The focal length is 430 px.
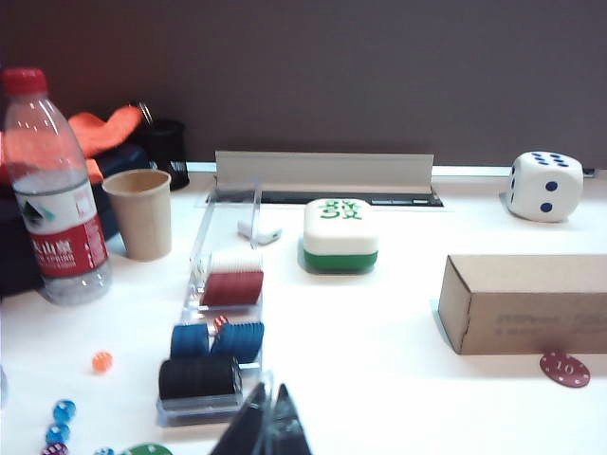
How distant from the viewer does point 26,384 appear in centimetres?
35.0

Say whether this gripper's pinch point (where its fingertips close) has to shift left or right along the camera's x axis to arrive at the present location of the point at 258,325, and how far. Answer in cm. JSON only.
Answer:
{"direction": "left", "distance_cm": 3.5}

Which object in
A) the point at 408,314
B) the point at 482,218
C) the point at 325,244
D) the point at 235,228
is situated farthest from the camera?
the point at 482,218

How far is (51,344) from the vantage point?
0.390m

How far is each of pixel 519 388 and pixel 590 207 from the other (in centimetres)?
44.1

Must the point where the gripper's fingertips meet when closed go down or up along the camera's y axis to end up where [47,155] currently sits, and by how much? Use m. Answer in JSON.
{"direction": "up", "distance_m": 0.101}

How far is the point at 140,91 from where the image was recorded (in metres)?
0.708

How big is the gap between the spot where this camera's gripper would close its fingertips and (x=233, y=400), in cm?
23.8

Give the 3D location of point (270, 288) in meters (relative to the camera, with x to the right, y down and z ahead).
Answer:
(-0.045, 0.066, 0.470)

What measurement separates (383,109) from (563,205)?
12.09 inches

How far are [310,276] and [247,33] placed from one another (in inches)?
15.93

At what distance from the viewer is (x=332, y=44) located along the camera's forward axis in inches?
26.28

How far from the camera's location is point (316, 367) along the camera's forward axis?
1.210 feet

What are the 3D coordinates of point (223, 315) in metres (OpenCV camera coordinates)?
(-0.084, 0.083, 0.412)

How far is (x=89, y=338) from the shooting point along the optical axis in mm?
397

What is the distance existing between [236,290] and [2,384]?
19.6 cm

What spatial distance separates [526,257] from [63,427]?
0.406 m

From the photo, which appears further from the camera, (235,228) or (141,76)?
(141,76)

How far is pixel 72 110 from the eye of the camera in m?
0.724

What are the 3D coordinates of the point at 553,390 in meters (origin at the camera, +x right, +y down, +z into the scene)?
(0.196, 0.131, 0.350)

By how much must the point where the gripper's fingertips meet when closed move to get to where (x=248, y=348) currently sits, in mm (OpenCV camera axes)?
(-40, 57, 247)

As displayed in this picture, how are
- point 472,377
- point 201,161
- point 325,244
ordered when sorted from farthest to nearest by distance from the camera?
1. point 201,161
2. point 325,244
3. point 472,377

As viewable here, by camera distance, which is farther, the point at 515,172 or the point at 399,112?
the point at 399,112

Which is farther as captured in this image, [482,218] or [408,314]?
[482,218]

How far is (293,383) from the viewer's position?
0.354 metres

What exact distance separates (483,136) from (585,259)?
0.386 metres

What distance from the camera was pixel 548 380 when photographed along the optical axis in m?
0.359
